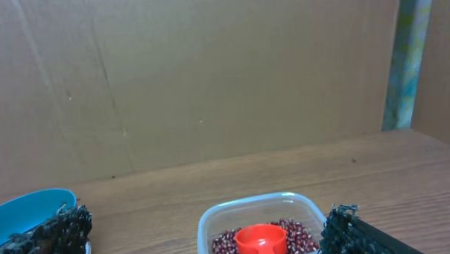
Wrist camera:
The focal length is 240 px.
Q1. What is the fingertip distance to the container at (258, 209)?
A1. 27.4 cm

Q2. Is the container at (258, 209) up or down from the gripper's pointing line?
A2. Down

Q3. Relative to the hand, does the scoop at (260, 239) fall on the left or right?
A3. Right

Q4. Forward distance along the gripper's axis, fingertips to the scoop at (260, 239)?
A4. 16.9 cm

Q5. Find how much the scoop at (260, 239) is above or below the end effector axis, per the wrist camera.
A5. 19.7 cm down

